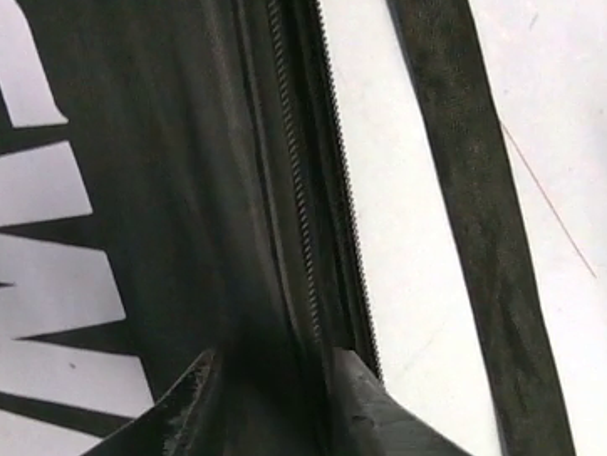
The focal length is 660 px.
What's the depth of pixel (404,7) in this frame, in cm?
That's 17.1 centimeters.

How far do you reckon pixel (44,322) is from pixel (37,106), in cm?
Around 5.0 centimeters, point to point.

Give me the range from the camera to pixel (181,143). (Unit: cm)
Around 14.7 centimeters.

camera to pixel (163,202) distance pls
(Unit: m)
I'd say 0.149 meters.

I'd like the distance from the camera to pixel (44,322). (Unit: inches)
Its depth is about 6.0 inches.

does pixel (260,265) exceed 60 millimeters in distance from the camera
Yep.

